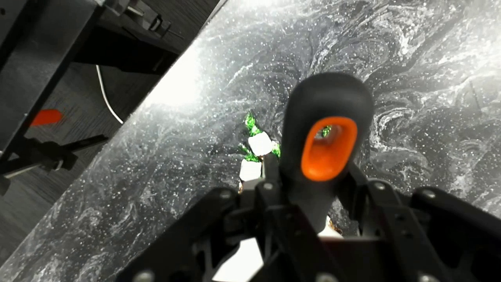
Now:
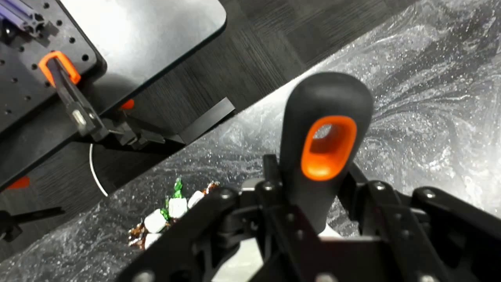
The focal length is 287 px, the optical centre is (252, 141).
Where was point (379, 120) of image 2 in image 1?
out of view
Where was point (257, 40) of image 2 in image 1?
out of view
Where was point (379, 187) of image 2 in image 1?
on the gripper
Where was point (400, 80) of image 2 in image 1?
out of view
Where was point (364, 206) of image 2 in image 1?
on the gripper
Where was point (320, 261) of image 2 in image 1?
on the gripper
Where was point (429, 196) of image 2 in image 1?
on the gripper
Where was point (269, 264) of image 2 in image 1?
on the gripper
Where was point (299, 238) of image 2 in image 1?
on the gripper
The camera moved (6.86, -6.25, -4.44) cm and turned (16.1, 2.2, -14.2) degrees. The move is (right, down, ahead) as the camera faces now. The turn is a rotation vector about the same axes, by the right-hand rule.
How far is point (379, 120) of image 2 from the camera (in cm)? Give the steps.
Match in image 1: out of view, so can't triangulate
Depth ≈ 36.0 cm
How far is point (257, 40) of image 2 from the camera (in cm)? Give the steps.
Match in image 1: out of view, so can't triangulate
Depth ≈ 145.3 cm
